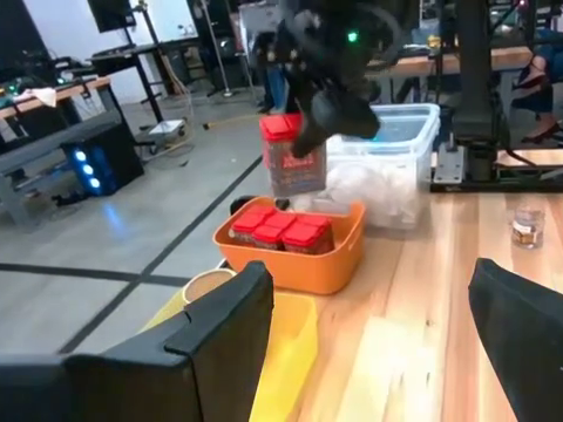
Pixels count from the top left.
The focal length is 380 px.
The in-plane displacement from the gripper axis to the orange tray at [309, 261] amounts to 4.6 cm left and 16.9 cm down.
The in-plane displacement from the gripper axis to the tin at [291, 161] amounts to 5.9 cm left and 3.1 cm down.
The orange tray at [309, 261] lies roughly 38.7 cm from the fingertips.
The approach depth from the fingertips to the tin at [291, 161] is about 31.3 cm.
